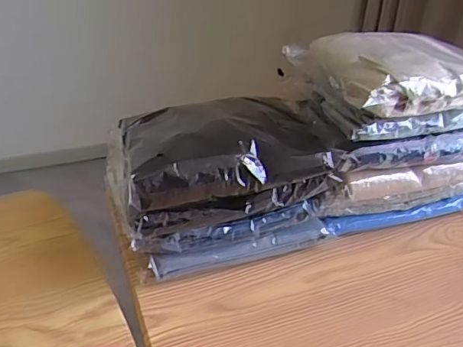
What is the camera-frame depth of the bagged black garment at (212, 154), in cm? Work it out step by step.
Edges: (116, 181), (329, 148)
Physical size across the line of sight ~ 29.1 cm
Size in the image = sqrt((329 - 116)**2 + (181 - 148)**2) = 216 px
Focal length ~ 460 px
Depth = focal length * physical size / size in the image = 460 * 29.1 / 216 = 62.0 cm
